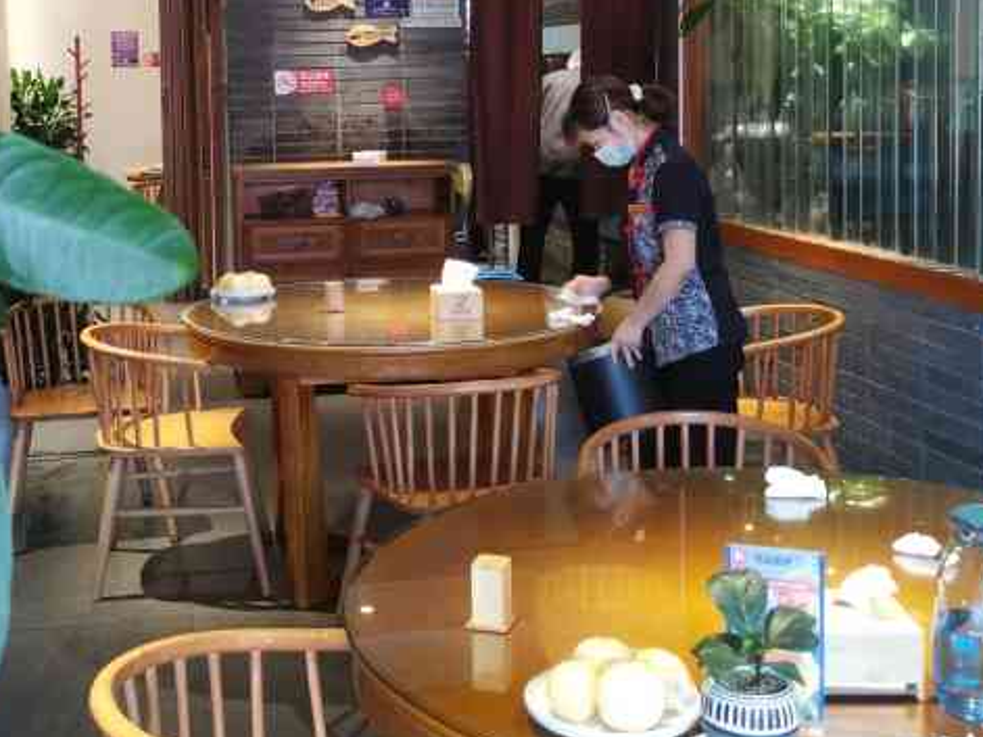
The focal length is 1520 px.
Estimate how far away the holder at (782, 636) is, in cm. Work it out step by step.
Opposite edges: (806, 549), (805, 721)
Physical span ≈ 18.2 cm
Span in the image = sqrt((806 - 805)^2 + (721 - 549)^2) = 172 px
Depth = focal length * physical span / span in the image = 1520 * 18.2 / 172 = 160.8 cm
